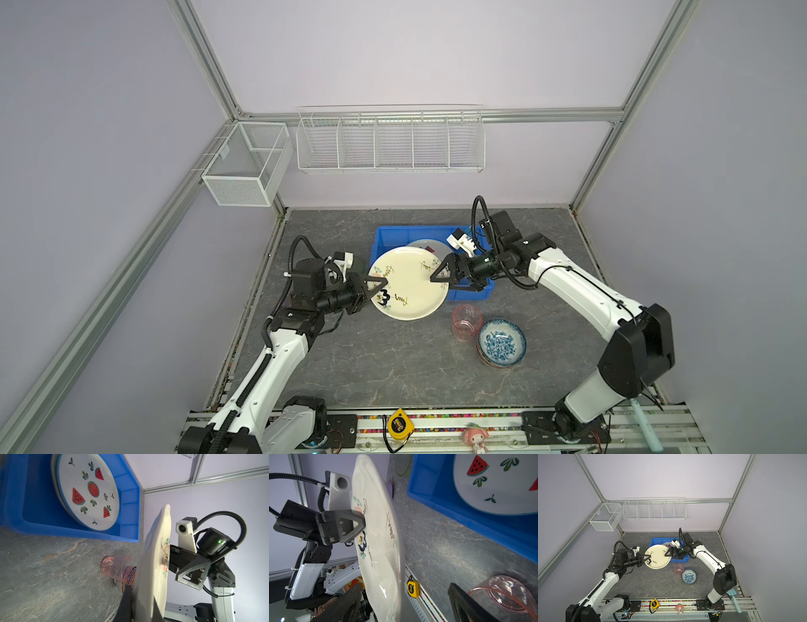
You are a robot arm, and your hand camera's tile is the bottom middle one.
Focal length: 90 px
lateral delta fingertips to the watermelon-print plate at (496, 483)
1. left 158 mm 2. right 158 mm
2
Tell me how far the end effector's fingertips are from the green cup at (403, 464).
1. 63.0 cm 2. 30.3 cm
2
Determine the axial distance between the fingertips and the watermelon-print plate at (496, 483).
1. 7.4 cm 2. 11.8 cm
2
